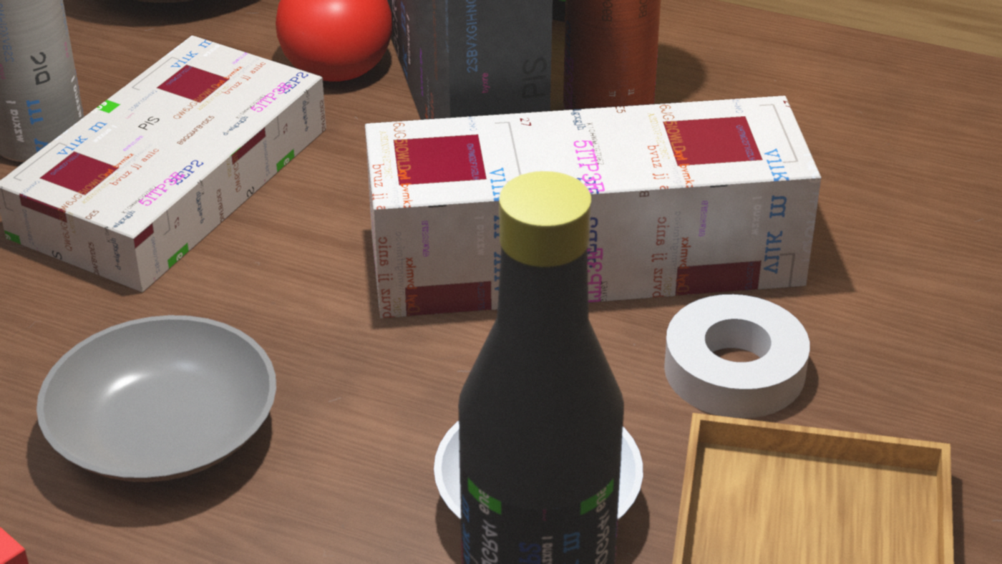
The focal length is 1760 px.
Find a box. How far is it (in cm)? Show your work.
Pixel: (643, 182)
Endpoints: (589, 109), (602, 301)
Span in the image = √((602 − 589)² + (301 − 109)²) = 192 px
Physical span ≈ 9.9 cm
Depth = focal length × physical span / span in the image = 1760 × 9.9 / 192 = 90.8 cm
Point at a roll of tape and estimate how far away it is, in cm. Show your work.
Pixel: (736, 379)
Endpoints: (666, 349), (807, 363)
Span in the image = √((807 − 666)² + (363 − 349)²) = 142 px
Physical span ≈ 6.7 cm
Depth = focal length × physical span / span in the image = 1760 × 6.7 / 142 = 83.0 cm
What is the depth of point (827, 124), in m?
1.02
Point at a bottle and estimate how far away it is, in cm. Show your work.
Pixel: (541, 395)
Endpoints: (472, 367), (609, 367)
Span in the image = 609 − 472 = 137 px
Physical span ≈ 4.8 cm
Depth = focal length × physical span / span in the image = 1760 × 4.8 / 137 = 61.7 cm
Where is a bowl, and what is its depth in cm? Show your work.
Pixel: (157, 398)
Endpoints: (38, 422), (275, 375)
Span in the image = √((275 − 38)² + (422 − 375)²) = 242 px
Physical span ≈ 10.8 cm
Depth = focal length × physical span / span in the image = 1760 × 10.8 / 242 = 78.5 cm
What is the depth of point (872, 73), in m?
1.06
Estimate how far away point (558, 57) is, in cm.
107.2
